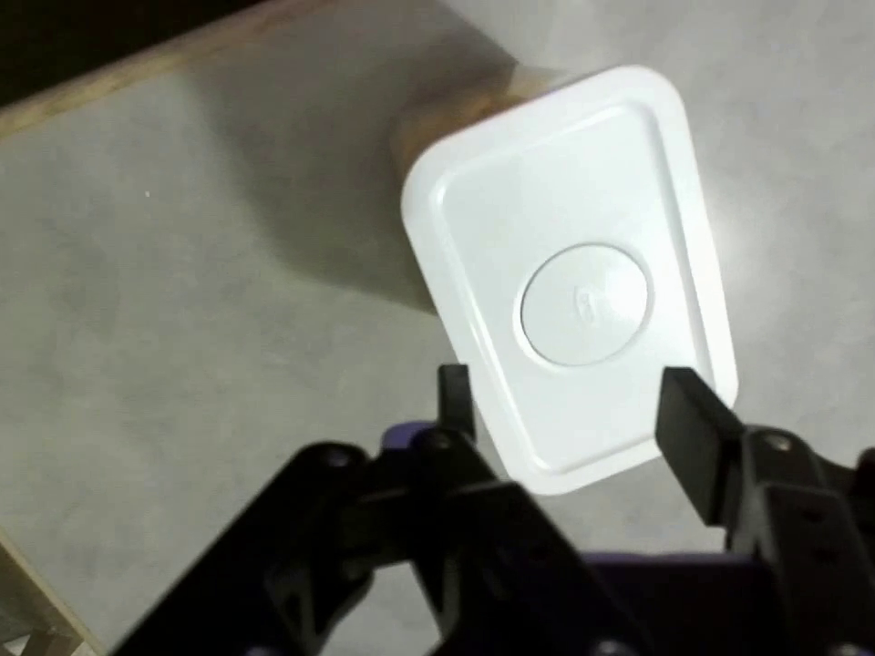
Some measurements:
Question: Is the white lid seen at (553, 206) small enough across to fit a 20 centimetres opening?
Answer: yep

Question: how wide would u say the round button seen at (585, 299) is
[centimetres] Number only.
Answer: 4.9

